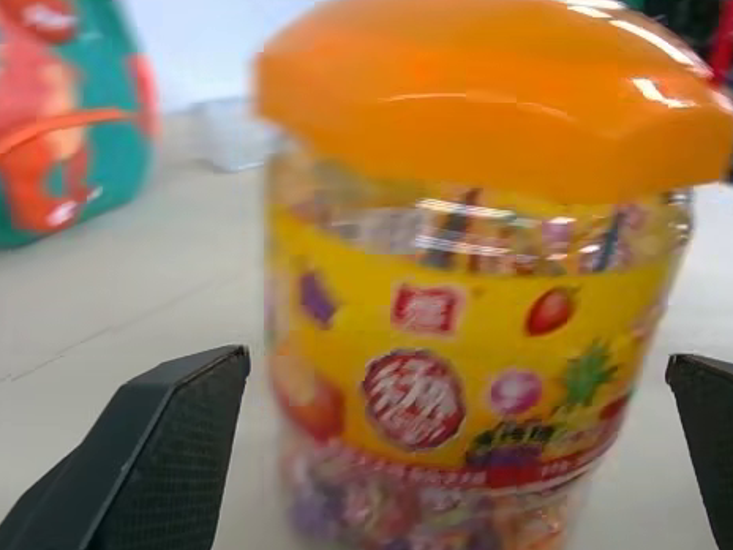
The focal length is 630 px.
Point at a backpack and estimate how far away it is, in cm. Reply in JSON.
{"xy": [5, 94], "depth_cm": 35.3}
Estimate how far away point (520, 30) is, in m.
0.125
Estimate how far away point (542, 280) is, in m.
0.135
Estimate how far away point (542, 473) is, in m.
0.170
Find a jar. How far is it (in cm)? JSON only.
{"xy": [479, 266], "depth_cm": 13.3}
